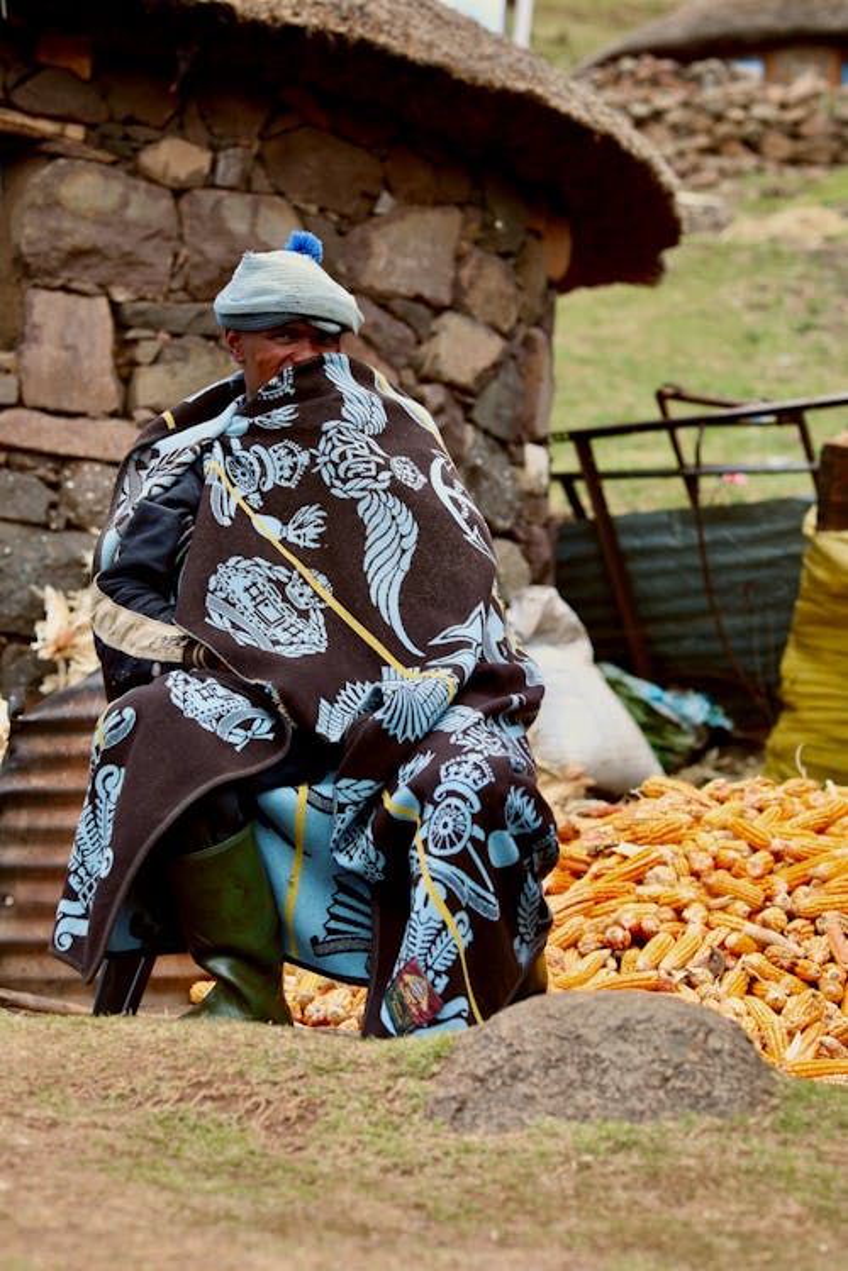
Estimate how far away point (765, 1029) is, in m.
3.898
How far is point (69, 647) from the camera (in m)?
5.652
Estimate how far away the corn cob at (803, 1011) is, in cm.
400.6
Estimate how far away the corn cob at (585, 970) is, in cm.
414.1
